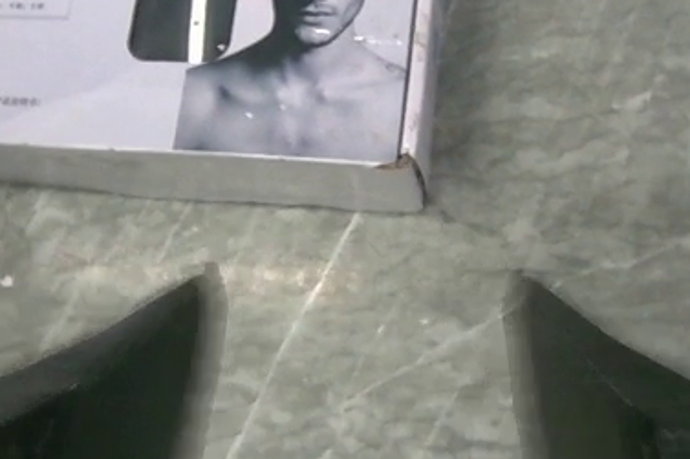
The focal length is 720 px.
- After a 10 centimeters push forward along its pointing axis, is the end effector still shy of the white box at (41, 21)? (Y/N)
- Y
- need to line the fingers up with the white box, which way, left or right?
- Left
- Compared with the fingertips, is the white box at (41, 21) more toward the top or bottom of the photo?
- Top
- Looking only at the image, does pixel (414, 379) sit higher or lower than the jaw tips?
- Lower
